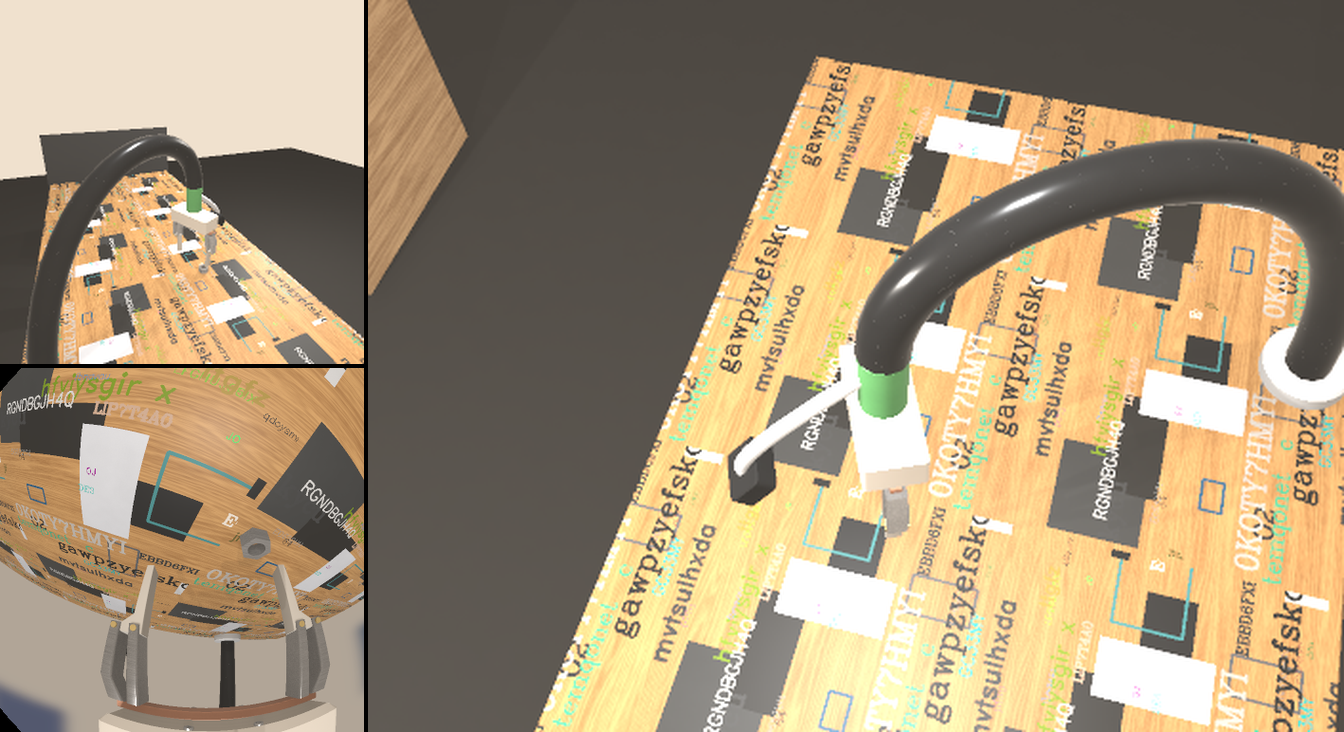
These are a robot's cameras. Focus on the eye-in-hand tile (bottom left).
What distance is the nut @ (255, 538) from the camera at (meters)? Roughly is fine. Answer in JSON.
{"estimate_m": 0.12}
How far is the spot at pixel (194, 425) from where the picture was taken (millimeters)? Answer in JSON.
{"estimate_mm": 75}
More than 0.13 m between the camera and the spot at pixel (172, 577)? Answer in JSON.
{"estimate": true}
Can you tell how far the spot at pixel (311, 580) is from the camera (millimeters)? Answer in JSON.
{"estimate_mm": 180}
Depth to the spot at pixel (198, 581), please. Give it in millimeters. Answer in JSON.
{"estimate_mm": 204}
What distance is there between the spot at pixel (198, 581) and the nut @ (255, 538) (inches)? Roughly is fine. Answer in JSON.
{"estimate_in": 4}
